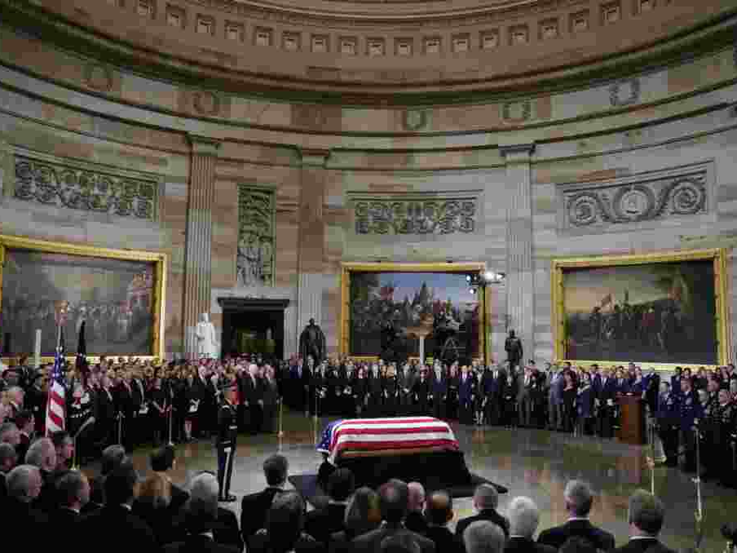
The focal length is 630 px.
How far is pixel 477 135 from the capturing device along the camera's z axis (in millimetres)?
23173

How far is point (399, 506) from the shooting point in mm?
3939

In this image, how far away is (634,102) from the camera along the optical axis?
67.0ft

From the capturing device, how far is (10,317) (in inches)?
678

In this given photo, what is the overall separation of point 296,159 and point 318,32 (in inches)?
197

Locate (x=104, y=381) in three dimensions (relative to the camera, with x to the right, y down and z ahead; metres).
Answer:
(-4.96, 1.97, 11.72)

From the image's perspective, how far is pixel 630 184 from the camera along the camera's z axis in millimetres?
20632

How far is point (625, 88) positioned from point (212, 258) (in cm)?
1495

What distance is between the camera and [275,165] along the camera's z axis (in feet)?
75.5

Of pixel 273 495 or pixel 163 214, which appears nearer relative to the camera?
pixel 273 495

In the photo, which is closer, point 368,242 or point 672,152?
point 672,152

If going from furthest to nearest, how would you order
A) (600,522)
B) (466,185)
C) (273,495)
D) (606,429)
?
1. (466,185)
2. (606,429)
3. (600,522)
4. (273,495)

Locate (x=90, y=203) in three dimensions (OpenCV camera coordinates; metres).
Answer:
(-8.86, -2.32, 19.81)

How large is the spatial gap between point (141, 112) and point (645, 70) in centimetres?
1647

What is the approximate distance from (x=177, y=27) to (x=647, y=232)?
1728cm

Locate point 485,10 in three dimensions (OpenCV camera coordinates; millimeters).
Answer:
(4299, -9794, 23226)

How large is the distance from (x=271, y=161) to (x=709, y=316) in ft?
49.5

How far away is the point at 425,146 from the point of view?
2352 centimetres

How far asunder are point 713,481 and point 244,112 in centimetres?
1839

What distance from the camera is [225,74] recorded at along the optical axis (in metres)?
22.0

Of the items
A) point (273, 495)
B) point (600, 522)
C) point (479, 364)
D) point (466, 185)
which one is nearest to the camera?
point (273, 495)

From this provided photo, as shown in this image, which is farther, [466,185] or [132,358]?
[466,185]

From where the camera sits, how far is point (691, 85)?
62.9 ft
